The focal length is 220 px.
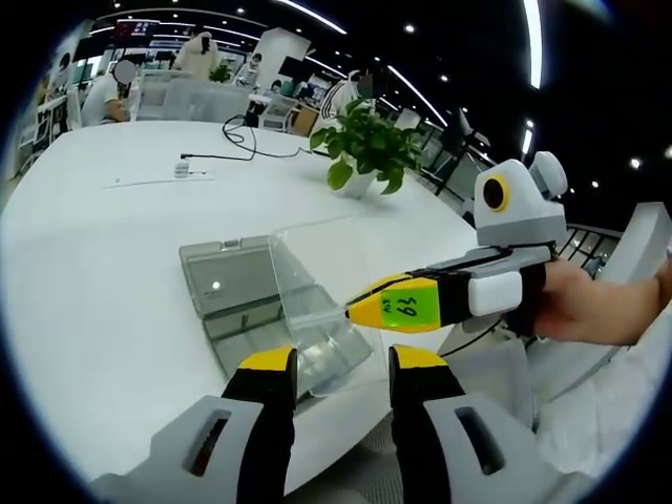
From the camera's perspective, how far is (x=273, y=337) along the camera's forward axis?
0.251 m

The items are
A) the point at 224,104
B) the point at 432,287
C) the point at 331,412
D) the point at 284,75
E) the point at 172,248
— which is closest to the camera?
the point at 432,287

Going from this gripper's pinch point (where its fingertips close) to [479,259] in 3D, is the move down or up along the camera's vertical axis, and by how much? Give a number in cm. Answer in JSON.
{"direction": "up", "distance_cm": 5.2}

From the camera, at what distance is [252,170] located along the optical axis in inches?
22.50

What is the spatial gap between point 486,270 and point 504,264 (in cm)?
1.7

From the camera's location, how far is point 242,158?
1.998ft

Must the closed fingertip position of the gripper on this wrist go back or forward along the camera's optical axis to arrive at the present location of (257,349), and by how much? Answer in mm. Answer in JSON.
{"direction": "forward", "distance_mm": 114}

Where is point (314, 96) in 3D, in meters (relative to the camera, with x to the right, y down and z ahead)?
(-0.608, -3.555, 4.145)

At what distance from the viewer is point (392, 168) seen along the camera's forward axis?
0.618m

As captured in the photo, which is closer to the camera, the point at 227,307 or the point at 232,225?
the point at 227,307

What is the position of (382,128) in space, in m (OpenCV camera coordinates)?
(0.125, -0.367, 0.583)

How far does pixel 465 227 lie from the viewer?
4.555 ft

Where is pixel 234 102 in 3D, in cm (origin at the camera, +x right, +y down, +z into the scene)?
(-54.5, -76.4, 84.9)

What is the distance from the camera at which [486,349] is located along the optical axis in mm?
268

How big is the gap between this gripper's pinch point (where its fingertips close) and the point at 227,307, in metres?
0.156

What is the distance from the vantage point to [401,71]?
371.1cm

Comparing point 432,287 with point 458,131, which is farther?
point 458,131

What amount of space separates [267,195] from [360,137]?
32.3 cm

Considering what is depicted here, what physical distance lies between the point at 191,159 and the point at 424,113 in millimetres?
5808

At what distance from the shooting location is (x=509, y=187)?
0.119 metres

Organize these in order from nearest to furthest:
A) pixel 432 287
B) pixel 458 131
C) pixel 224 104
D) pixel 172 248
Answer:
1. pixel 432 287
2. pixel 172 248
3. pixel 224 104
4. pixel 458 131

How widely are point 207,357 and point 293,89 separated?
13.173ft

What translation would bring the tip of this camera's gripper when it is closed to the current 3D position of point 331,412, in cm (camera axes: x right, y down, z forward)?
(-1.5, 12.7, 9.1)

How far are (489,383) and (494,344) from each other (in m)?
0.084

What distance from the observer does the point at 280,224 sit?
1.444 feet

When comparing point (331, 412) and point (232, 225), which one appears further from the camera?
point (232, 225)
